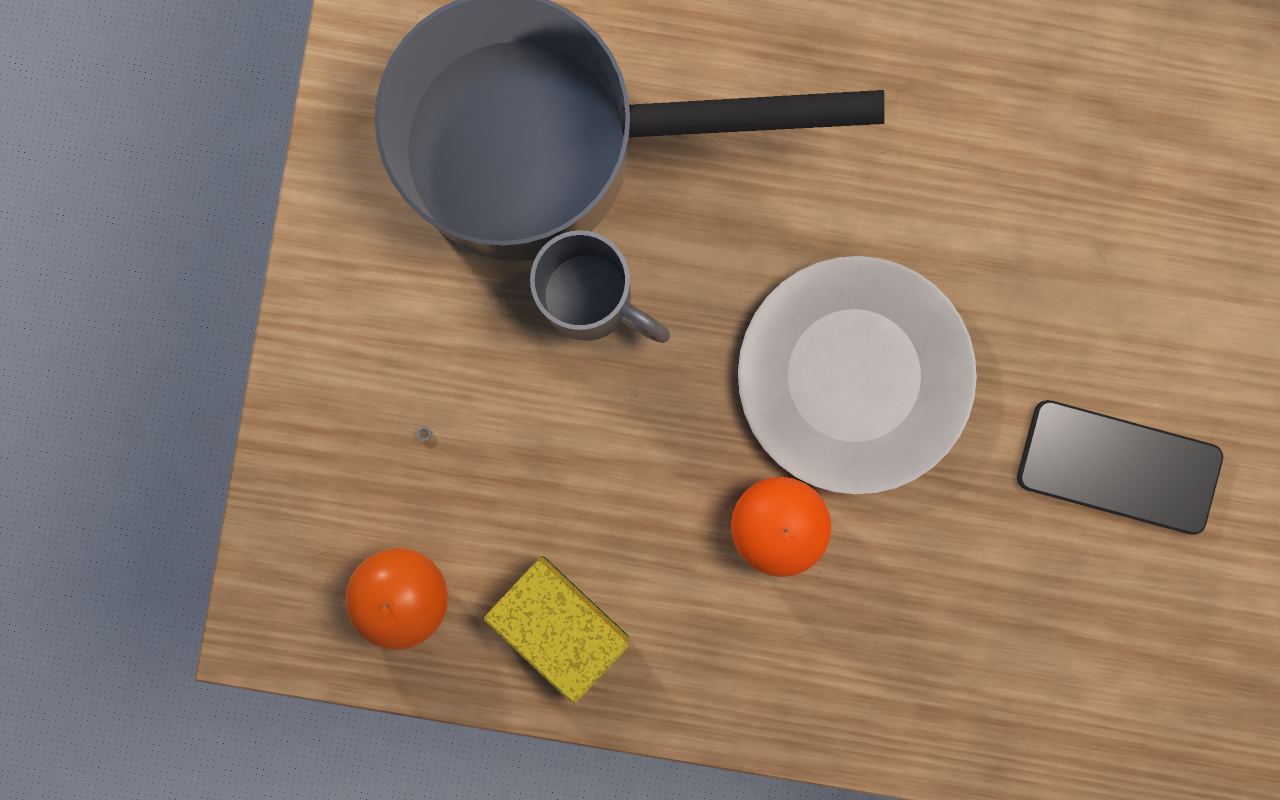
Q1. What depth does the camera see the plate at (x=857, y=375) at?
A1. 92.2 cm

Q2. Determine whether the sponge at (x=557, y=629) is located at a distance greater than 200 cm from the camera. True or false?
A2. false

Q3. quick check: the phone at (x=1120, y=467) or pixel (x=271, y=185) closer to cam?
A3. the phone at (x=1120, y=467)

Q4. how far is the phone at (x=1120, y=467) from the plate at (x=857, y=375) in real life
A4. 20.2 cm

